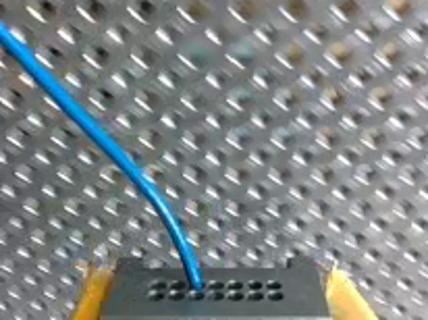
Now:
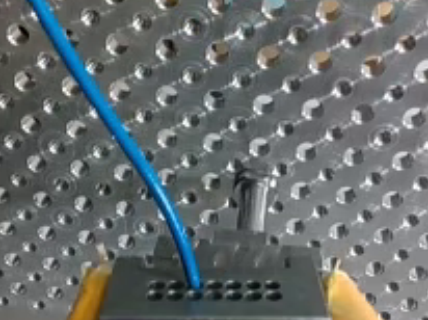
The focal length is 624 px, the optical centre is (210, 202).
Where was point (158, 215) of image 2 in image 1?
out of view
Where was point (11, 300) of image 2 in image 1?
out of view
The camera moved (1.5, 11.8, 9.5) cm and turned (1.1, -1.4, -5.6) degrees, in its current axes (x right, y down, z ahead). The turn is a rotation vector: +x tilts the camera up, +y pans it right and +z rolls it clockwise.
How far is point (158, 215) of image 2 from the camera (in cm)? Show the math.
Same point in image 1: out of view, so can't triangulate
Depth by eye ≈ 29.8 cm
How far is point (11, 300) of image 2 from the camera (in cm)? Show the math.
Same point in image 1: out of view, so can't triangulate
Depth by eye ≈ 34.1 cm
